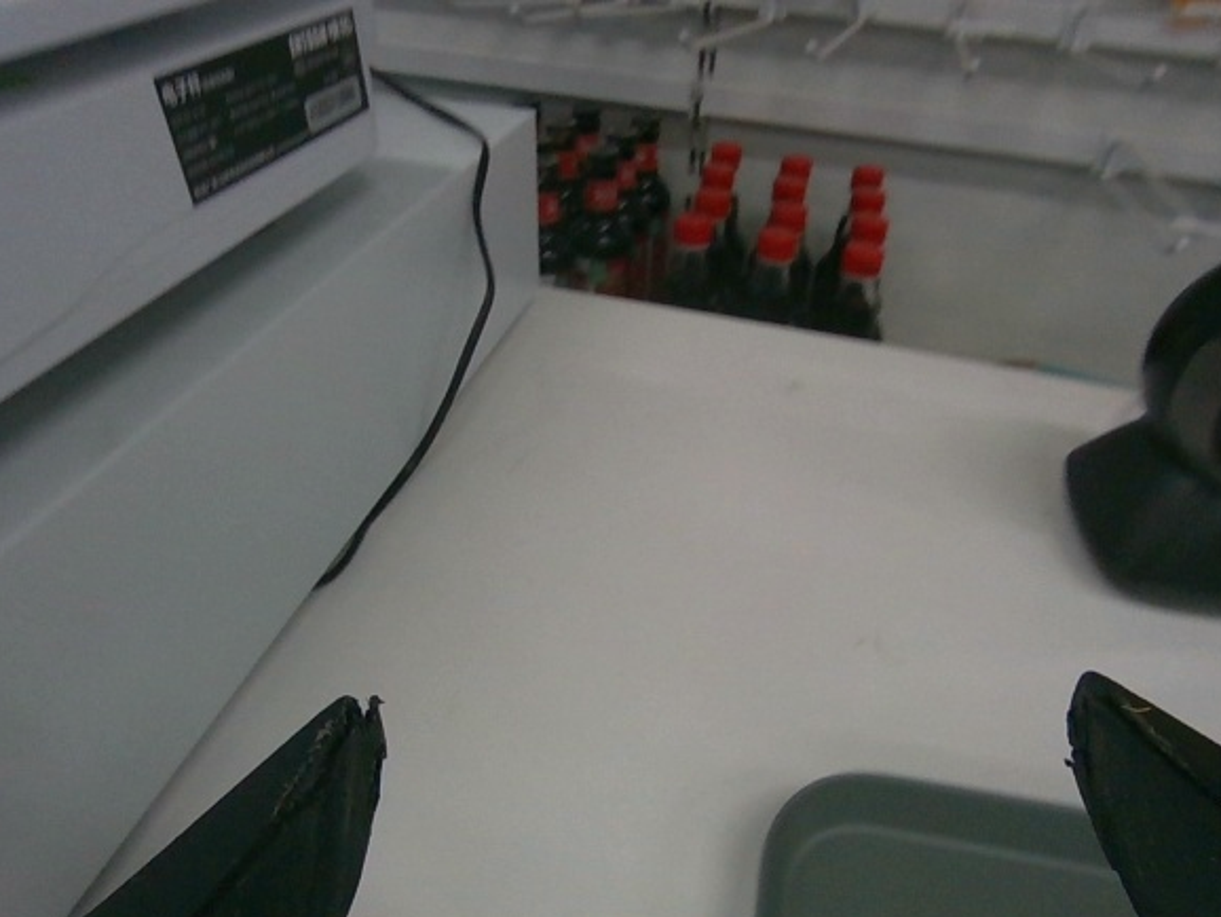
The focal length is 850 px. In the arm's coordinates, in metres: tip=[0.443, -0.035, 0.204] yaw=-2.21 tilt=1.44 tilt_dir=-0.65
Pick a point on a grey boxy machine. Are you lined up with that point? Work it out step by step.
Grey boxy machine: pixel (136, 362)
Spot straight below the gripper: below the picture
Error right in the picture: about -0.142 m
Error up in the picture: about 0.150 m
Picture right, in the arm's axes = (cos(yaw), sin(yaw)) = (cos(-2.21), sin(-2.21)) = (-0.597, -0.803)
Picture up, in the arm's axes = (-sin(yaw), cos(yaw)) = (0.803, -0.597)
Move = error right * picture right + error up * picture up = -0.142 * (-0.597, -0.803) + 0.150 * (0.803, -0.597) = (0.205, 0.024) m
Goal = tip + move = (0.443, -0.035) + (0.205, 0.024) = (0.648, -0.011) m
Distance to move = sqrt(0.205^2 + 0.024^2) = 0.206 m
Lined up (within 0.02 m)? 0.206 >= 0.02, so no
